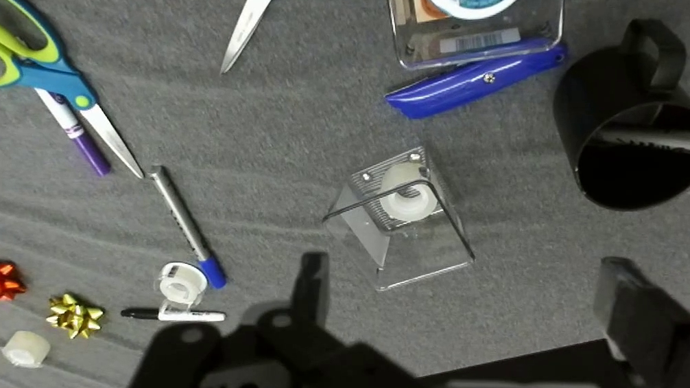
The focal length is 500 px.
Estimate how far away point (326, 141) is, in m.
0.466
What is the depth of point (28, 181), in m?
0.526
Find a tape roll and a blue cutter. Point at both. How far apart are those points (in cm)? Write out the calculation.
Tape roll: pixel (408, 200), depth: about 47.1 cm
Blue cutter: pixel (477, 81), depth: about 40.0 cm
Difference in the image plane: about 10.5 cm
Depth difference = 47.1 - 40.0 = 7.1 cm
Straight-line distance = sqrt(difference in the image plane^2 + depth difference^2) = sqrt(10.5^2 + 7.1^2) = 12.7 cm
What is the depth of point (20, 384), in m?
0.824
